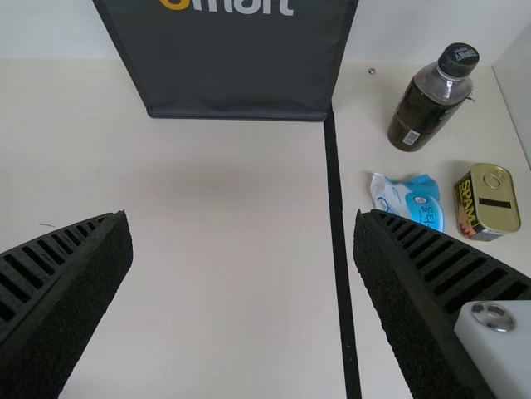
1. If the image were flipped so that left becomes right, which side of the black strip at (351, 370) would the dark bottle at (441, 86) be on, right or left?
Left.
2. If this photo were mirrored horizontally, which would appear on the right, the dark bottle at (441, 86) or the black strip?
The black strip.
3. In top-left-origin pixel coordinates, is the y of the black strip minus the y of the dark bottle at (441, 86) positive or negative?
Positive.
